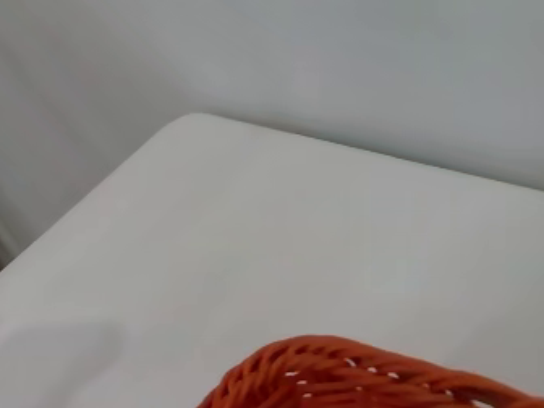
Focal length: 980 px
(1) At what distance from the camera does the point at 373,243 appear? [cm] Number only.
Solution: 49.6
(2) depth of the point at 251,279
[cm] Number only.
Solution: 51.6
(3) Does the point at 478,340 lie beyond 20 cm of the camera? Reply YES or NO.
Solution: YES
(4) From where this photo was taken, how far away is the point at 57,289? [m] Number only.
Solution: 0.594
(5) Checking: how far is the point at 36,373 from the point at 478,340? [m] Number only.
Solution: 0.250
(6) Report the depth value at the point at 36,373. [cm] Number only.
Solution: 53.5
